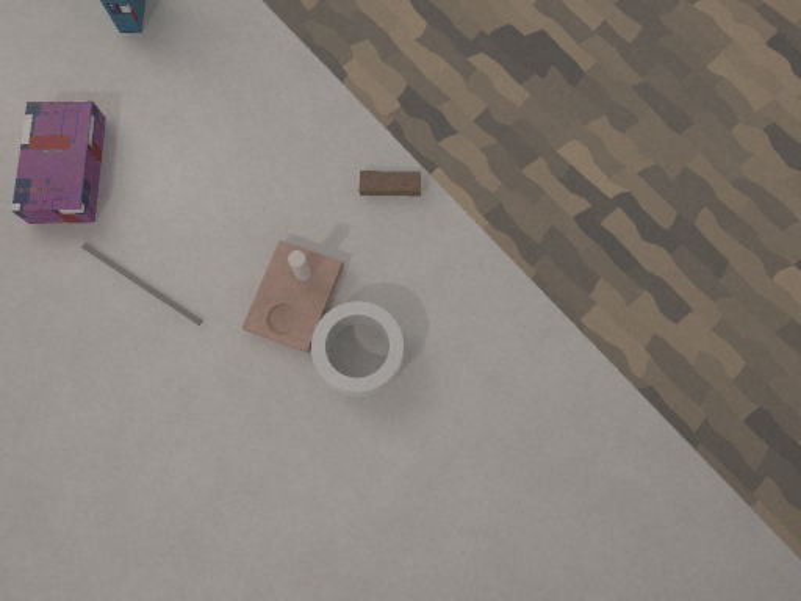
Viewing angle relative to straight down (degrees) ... 15
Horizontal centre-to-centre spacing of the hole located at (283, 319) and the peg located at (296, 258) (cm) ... 6
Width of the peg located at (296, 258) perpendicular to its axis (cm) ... 2
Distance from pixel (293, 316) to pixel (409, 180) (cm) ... 23
